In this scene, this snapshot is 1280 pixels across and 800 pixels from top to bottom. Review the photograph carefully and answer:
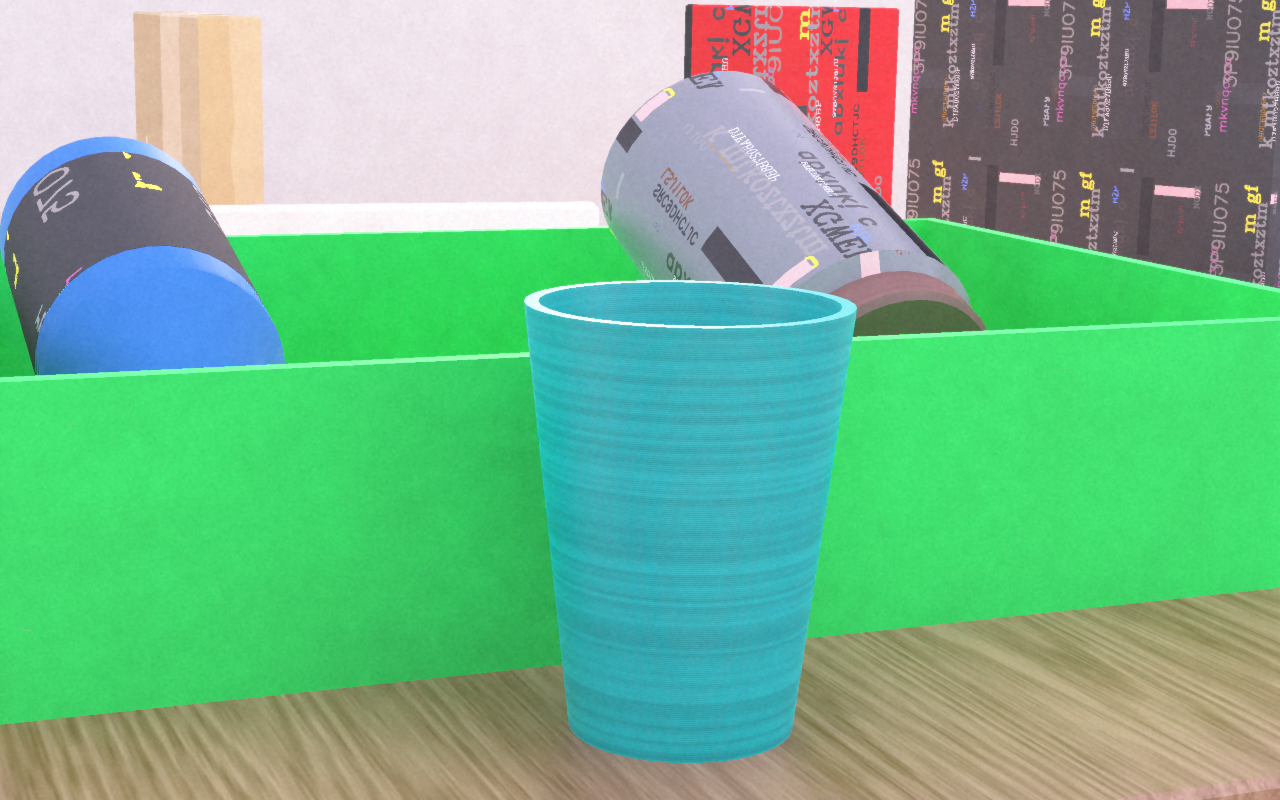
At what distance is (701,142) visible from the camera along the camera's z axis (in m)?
0.659

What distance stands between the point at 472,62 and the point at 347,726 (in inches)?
147.55

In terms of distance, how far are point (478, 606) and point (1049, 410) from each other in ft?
0.519

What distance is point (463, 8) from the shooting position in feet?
13.464

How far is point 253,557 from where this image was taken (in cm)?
46.1

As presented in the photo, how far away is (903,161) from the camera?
3.714 m

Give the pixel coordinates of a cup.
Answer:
[685,503]

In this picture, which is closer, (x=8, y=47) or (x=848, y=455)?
(x=848, y=455)

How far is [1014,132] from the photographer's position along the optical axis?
102.0cm

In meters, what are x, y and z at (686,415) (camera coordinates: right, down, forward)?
(0.009, 0.003, 0.409)

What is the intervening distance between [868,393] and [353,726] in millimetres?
153

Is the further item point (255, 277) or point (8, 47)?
point (8, 47)

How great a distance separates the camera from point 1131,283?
2.228 feet

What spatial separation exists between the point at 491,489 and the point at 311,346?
10.03 inches

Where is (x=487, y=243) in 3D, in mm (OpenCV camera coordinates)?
(-54, -56, 735)

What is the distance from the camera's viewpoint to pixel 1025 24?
39.70 inches

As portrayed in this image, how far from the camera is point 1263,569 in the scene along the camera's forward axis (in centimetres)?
56.9

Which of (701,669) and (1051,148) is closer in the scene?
(701,669)
